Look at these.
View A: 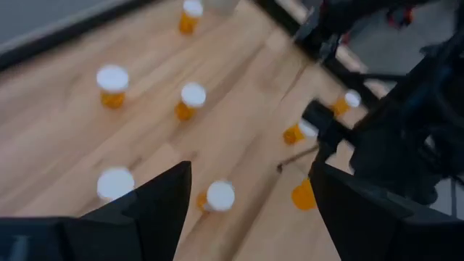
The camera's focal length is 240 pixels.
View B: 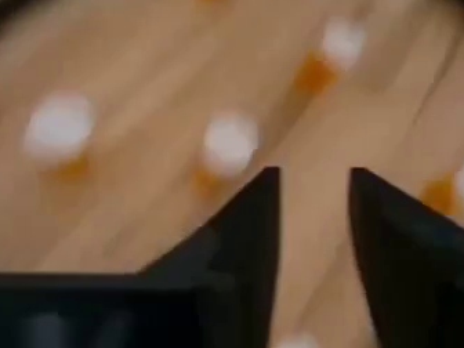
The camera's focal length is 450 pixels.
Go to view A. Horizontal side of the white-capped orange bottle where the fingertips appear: right
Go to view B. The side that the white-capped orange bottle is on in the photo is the right.
